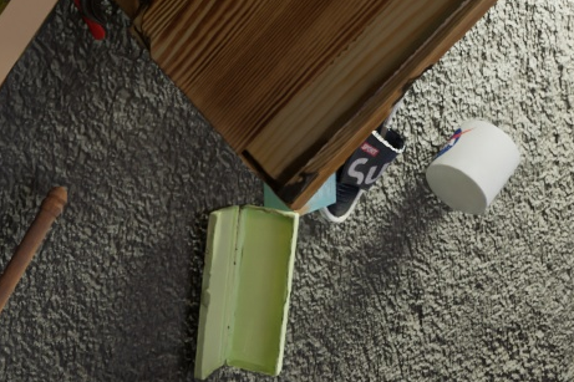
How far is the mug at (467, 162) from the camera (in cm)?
153.9
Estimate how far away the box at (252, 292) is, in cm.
126.5
